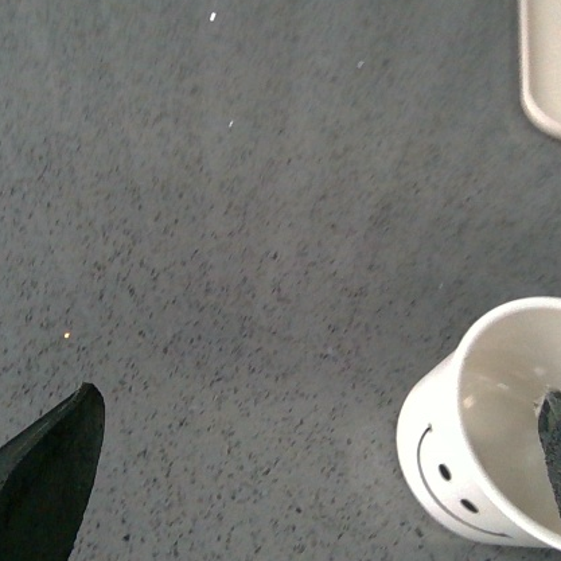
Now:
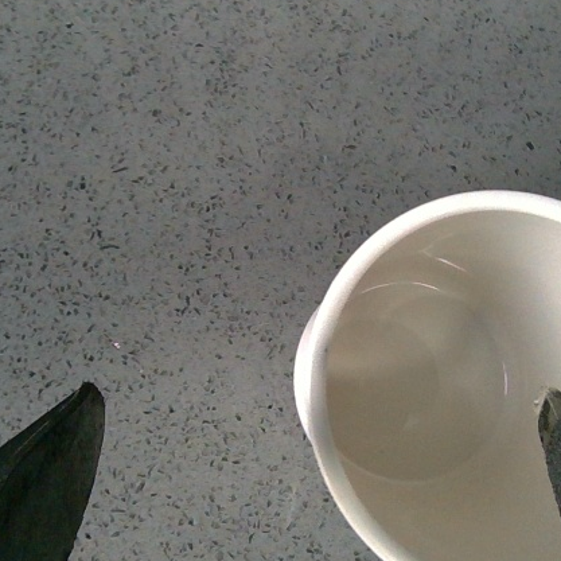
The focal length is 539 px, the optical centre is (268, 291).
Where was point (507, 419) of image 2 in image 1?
[544, 497]
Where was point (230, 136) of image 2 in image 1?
[381, 254]
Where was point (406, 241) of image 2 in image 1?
[514, 324]
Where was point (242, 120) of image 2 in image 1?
[391, 246]
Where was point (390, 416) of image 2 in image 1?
hidden
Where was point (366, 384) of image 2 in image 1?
hidden
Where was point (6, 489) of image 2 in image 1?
on the gripper
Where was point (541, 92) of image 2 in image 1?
out of view
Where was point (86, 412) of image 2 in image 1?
on the gripper
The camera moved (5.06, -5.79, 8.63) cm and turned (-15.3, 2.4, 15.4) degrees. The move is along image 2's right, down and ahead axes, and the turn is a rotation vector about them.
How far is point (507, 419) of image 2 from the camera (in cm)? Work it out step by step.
Match in image 1: (544, 497)
Lens distortion: small
With the camera's turn undone = (544, 497) rotated by (15.3, -2.4, -15.4) degrees = (528, 272)
Parallax in y = 272 − 419 = -147 px
Pixels from centre = 272 − 291 = -19 px
Depth = (focal length × move down − pixels from centre × move ahead) ÷ parallax = (539 × (-5.79) − (-19) × 8.63) ÷ (-147) = (-3120.81 − (-163.97)) ÷ (-147) = -2956.84 ÷ (-147) = 20.1 cm
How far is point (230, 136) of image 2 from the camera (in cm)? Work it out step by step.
Match in image 1: (381, 254)
Lens distortion: small
With the camera's turn undone = (381, 254) rotated by (15.3, -2.4, -15.4) degrees = (329, 78)
Parallax in x = 329 − 230 = 99 px
Pixels from centre = 329 − 268 = 61 px
Depth = (focal length × move right − pixels from centre × move ahead) ÷ parallax = (539 × 5.06 − 61 × 8.63) ÷ 99 = (2727.34 − 526.43) ÷ 99 = 2200.91 ÷ 99 = 22.2 cm
